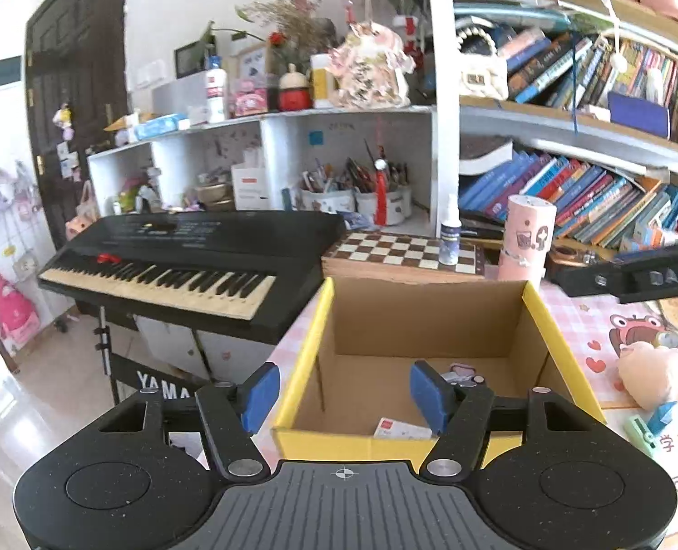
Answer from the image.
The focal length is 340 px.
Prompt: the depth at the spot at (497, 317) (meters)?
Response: 0.371 meters

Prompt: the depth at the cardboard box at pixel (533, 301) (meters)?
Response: 0.323 meters

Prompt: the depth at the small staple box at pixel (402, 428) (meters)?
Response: 0.307 meters

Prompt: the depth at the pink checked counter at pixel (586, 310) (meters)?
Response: 0.476 meters

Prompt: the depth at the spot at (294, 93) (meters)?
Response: 0.665 meters

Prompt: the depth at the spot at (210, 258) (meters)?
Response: 0.668 meters

